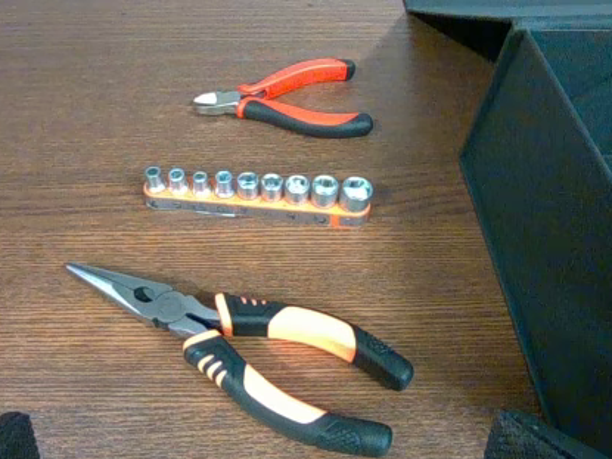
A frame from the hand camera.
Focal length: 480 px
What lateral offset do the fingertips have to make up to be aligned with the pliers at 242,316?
left: 0.9 centimetres
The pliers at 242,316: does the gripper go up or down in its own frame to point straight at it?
down
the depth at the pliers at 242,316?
21.1 centimetres
